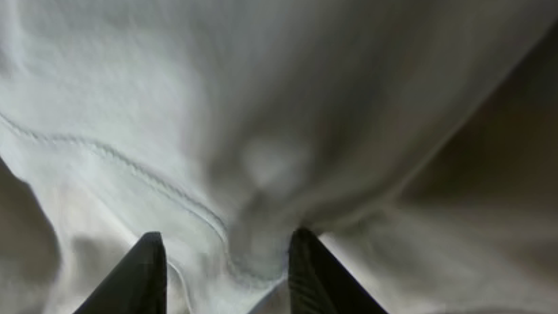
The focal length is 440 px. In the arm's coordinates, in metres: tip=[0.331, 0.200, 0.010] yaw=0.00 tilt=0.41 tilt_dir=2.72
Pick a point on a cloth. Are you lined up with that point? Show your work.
Cloth: pixel (220, 33)
Spot straight below the gripper: (243, 234)
Error right in the image ≈ -0.004 m
Error up in the image ≈ 0.048 m
Image right, in the arm's axes = (cos(yaw), sin(yaw)) = (cos(0.00), sin(0.00)) = (1.000, 0.000)
Image up, in the arm's axes = (-sin(yaw), cos(yaw)) = (0.000, 1.000)
Move = error right · image right + error up · image up = -0.004 · (1.000, 0.000) + 0.048 · (0.000, 1.000) = (-0.004, 0.048) m
Target = tip + move = (0.331, 0.200) + (-0.004, 0.048) = (0.327, 0.248) m
Length of the move = √((-0.004)² + 0.048²) = 0.048 m
Lined up (within 0.02 m)? 0.048 ≥ 0.02, so no
